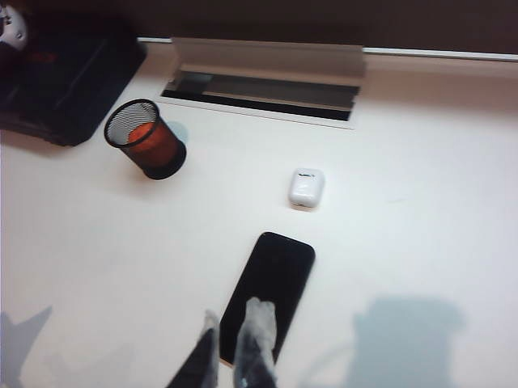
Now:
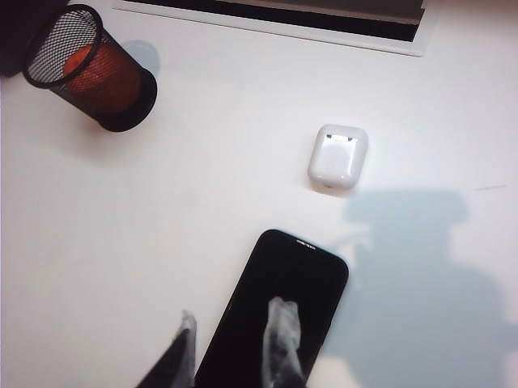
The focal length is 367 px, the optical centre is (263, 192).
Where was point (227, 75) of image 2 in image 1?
[234, 142]
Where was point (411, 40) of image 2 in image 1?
[348, 120]
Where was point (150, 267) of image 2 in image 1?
[182, 264]
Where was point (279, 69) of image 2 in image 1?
[268, 138]
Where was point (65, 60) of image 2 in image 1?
[130, 131]
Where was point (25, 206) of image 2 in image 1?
[87, 233]
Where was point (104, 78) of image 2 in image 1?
[158, 142]
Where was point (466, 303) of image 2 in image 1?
[384, 266]
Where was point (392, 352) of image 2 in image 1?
[342, 299]
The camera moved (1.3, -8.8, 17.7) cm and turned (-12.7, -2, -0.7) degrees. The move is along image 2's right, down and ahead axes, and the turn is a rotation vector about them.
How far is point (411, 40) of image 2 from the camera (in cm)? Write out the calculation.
Same point in image 1: (348, 120)
Lens distortion: small
Without the rotation = (348, 120) rotated by (12.7, 2, 0.7) degrees = (370, 30)
Shift in x = 370 - 411 = -41 px
Pixels from centre = 370 - 263 = 107 px
Depth = (focal length * move right - pixels from centre * move ahead) / shift = (367 * 1.3 - 107 * 17.7) / (-41) = (477.1 - 1893.9) / (-41) = -1416.8 / (-41) = 34.6 cm
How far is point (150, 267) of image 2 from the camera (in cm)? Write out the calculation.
Same point in image 1: (182, 264)
Lens distortion: small
Without the rotation = (182, 264) rotated by (12.7, 2, 0.7) degrees = (196, 181)
Shift in y = 181 - 267 = -86 px
Pixels from centre = 181 - 192 = -11 px
Depth = (focal length * move down - pixels from centre * move ahead) / shift = (367 * (-8.8) - (-11) * 17.7) / (-86) = (-3229.6 - (-194.7)) / (-86) = -3034.9 / (-86) = 35.3 cm
